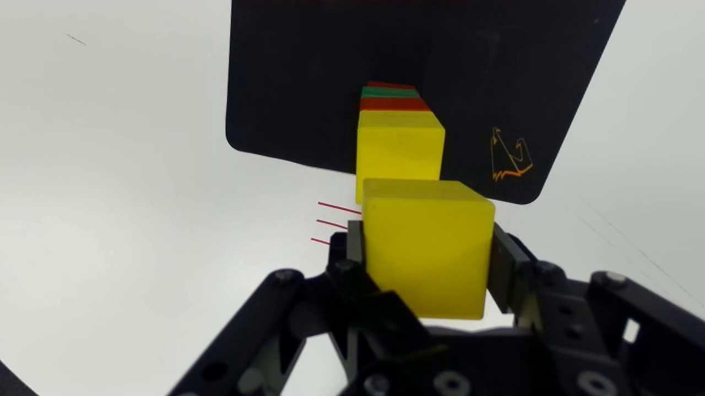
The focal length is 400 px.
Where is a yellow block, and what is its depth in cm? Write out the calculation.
Pixel: (400, 135)
Edge pixels: (357, 156), (442, 158)
Size in the image = sqrt((442 - 357)^2 + (158 - 156)^2) = 85 px
True size: about 4.7 cm
Distance from the camera = focal length * true size / size in the image = 400 * 4.7 / 85 = 22.1 cm
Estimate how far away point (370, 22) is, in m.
0.392
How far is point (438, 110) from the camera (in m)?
0.424
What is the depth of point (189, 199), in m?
0.485
